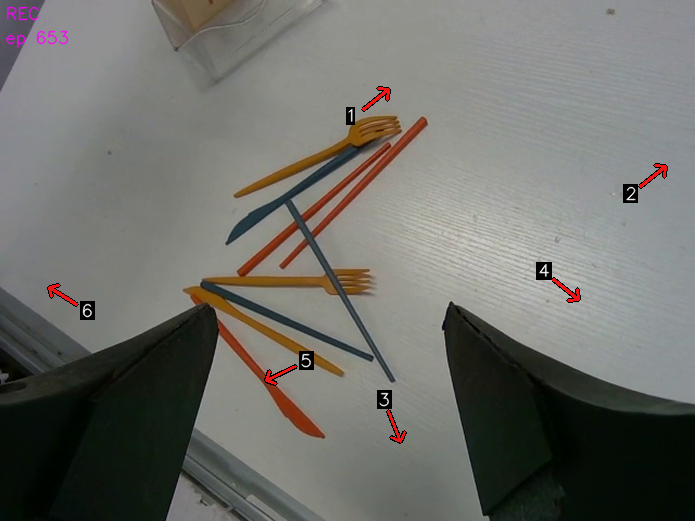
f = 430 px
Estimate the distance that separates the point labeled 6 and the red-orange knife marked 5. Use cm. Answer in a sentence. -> The Euclidean distance from the point labeled 6 to the red-orange knife marked 5 measures 31.2 centimetres.
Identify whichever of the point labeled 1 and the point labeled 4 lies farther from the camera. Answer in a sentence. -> Comparing how far the point labeled 1 and the point labeled 4 are from the camera, the farther is the point labeled 1.
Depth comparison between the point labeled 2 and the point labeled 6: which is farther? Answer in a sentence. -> Out of the point labeled 2 and the point labeled 6, the one further from the camera is the point labeled 6.
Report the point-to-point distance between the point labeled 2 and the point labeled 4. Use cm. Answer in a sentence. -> The distance separating the point labeled 2 and the point labeled 4 is roughly 11.8 centimetres.
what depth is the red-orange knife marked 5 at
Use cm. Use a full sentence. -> The distance between the camera and the red-orange knife marked 5 comes out to 38.5 centimetres.
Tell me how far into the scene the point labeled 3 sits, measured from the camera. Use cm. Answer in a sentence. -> The estimated depth of the point labeled 3 from the camera is 34.0 centimetres.
